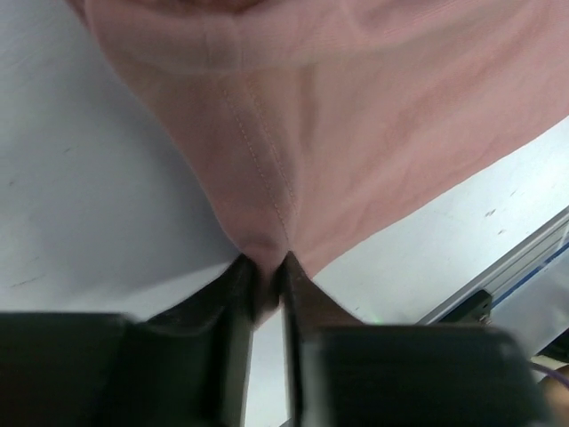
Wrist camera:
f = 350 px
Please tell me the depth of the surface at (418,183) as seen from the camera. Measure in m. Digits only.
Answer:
0.171
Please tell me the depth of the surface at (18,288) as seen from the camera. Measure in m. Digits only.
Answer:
0.113
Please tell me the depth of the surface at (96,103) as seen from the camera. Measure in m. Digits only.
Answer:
0.093
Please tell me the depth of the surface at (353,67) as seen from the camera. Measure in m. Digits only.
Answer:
0.119
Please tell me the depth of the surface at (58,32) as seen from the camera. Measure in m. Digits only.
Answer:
0.081
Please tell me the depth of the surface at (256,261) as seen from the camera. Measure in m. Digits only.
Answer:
0.131
